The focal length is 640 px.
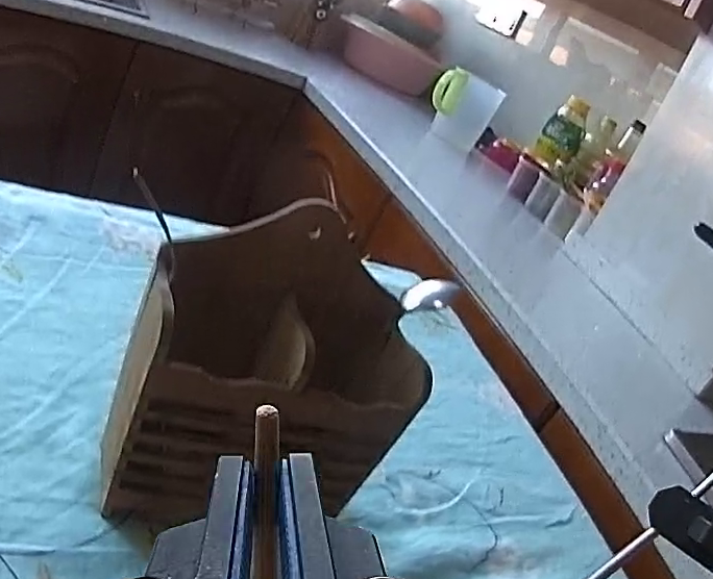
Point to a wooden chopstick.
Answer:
(264, 564)

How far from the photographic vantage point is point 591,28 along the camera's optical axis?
4.506 ft

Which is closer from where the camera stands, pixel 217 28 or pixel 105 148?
pixel 105 148

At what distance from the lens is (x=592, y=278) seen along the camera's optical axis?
1.01 meters

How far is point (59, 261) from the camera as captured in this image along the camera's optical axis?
481 mm

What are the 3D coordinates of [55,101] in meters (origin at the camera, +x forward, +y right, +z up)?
(1.128, -0.579, 0.378)

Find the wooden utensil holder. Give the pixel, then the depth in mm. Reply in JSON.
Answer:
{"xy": [259, 356], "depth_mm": 337}

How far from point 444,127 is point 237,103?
445 mm

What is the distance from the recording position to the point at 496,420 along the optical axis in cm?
60.8

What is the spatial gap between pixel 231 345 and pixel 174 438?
59 millimetres

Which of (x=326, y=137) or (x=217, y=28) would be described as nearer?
(x=326, y=137)

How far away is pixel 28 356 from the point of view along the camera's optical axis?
0.38 m

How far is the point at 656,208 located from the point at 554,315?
0.32 meters

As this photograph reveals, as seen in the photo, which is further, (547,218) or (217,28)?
(217,28)

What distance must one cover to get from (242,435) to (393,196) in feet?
2.33

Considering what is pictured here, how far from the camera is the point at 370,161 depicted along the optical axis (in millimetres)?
1035

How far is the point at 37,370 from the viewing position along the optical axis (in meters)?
0.38

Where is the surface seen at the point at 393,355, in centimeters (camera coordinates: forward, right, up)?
(35.4, 2.1, -3.6)

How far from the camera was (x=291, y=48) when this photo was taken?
1521 mm
